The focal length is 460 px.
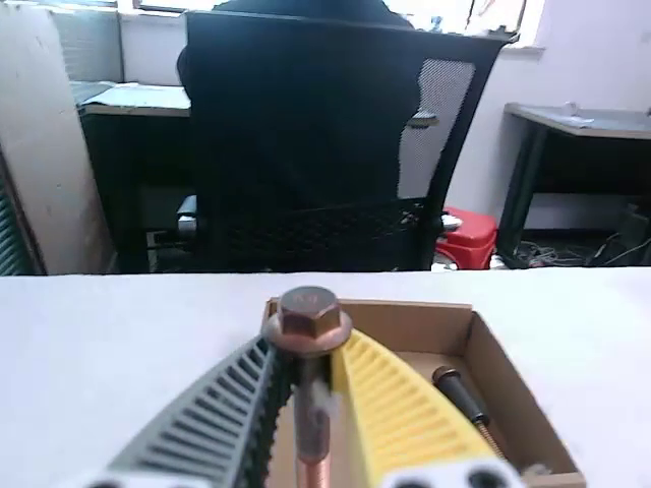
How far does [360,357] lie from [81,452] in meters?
0.251

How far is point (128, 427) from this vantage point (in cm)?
30.1

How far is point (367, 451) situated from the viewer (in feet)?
0.280

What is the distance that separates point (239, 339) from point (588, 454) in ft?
0.885

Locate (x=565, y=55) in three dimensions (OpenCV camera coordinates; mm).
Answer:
(953, -751, 1828)

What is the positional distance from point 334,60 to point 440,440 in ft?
1.899

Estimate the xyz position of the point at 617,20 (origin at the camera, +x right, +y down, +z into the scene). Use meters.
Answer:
(1.154, -0.882, 1.801)

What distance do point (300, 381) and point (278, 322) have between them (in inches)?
0.67

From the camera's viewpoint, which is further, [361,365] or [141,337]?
[141,337]

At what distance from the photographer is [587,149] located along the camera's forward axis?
1.883m

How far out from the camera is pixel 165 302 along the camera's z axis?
454mm

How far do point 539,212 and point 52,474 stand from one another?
2.098 metres

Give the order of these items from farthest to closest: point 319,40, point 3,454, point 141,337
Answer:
point 319,40
point 141,337
point 3,454

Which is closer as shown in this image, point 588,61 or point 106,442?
point 106,442

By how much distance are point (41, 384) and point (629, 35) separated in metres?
2.262

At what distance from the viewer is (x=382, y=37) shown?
1.937 ft

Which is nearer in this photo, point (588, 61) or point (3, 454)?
point (3, 454)

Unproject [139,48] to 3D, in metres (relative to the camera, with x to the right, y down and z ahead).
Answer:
(-0.667, -0.710, 1.666)

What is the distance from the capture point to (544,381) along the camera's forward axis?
1.179 feet

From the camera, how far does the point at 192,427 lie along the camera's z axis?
91mm

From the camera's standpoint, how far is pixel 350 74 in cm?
61.0

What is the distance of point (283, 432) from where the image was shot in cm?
29.7

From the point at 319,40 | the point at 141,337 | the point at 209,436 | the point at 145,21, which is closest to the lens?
the point at 209,436
